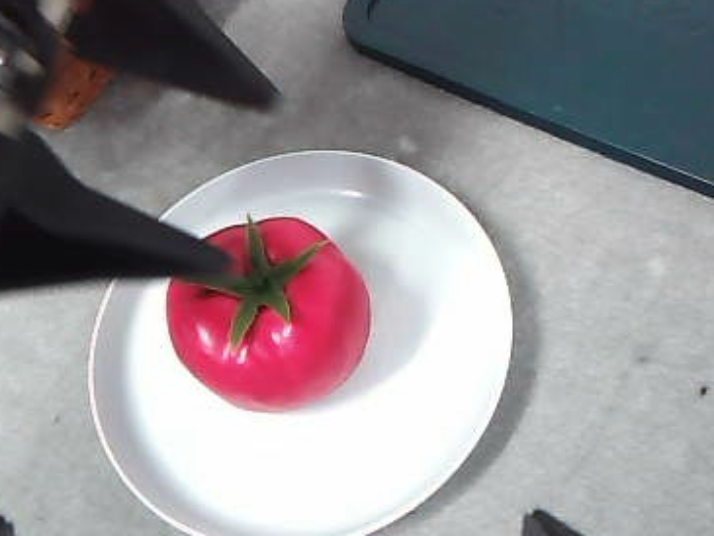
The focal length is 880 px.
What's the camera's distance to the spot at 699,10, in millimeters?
423 millimeters
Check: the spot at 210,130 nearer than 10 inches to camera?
No
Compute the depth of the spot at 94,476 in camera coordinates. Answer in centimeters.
38 centimeters
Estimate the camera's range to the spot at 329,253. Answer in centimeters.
34 centimeters
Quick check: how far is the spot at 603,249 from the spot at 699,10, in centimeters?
12 centimeters
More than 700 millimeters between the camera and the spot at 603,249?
No
